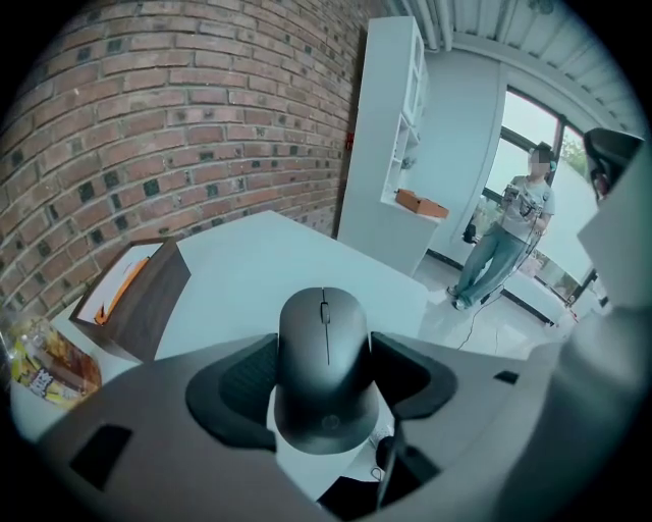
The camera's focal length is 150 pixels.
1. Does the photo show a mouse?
Yes.
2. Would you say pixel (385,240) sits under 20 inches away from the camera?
No.
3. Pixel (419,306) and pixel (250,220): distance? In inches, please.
21.5
